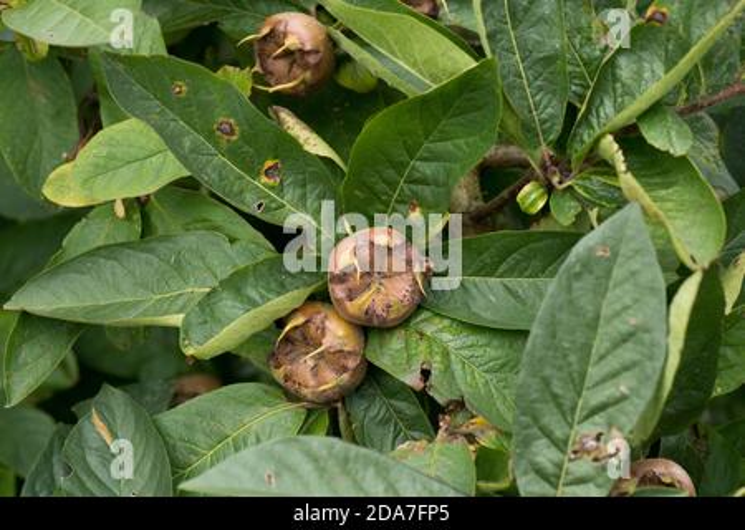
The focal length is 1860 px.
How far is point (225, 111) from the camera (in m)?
0.694
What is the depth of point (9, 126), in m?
0.811
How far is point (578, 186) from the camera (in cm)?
69.5
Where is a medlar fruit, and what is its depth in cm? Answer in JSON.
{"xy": [318, 355], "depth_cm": 68.5}
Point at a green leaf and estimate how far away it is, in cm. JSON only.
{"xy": [590, 358], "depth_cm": 61.7}
